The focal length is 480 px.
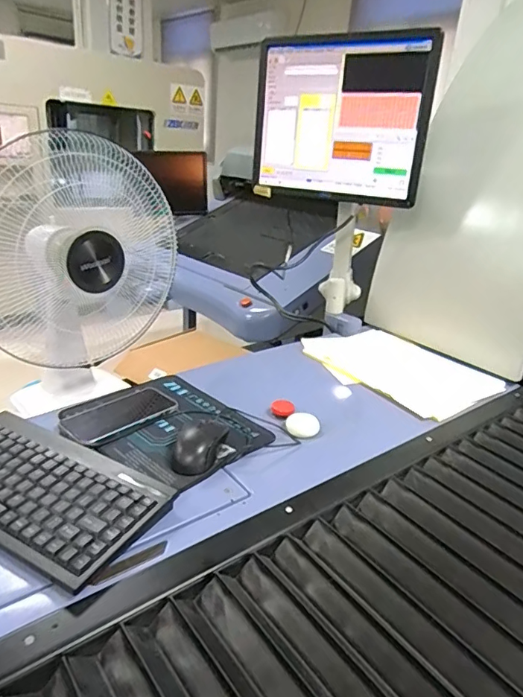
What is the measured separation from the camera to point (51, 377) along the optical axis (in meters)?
1.178

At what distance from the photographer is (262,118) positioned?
106.3 centimetres

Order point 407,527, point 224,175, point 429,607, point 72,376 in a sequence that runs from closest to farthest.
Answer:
point 429,607
point 407,527
point 72,376
point 224,175

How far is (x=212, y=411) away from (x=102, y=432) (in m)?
0.163

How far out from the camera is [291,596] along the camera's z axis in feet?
1.526

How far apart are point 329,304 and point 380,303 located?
117 mm

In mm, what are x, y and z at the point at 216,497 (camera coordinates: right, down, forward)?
(-53, 175, 570)

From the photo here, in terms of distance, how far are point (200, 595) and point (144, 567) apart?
0.201 ft

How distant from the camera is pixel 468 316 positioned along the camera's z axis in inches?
39.05

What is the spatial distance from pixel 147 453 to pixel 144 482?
0.093 metres

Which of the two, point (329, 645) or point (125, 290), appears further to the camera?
point (125, 290)

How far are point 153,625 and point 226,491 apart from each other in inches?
6.98

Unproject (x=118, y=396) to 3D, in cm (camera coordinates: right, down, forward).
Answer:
(-22.6, 7.6, 76.4)

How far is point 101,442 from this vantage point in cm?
64.1

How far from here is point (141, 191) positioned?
1.157m

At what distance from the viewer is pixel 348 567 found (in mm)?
498

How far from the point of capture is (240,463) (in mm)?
633

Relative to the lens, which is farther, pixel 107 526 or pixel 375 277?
pixel 375 277

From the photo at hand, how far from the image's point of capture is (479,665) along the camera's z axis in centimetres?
41.5

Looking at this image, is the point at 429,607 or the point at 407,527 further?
the point at 407,527

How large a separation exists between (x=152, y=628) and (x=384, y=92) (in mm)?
958

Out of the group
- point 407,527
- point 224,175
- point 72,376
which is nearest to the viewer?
point 407,527

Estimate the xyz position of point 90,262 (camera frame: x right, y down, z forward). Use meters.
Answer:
(-0.352, -0.177, 0.995)
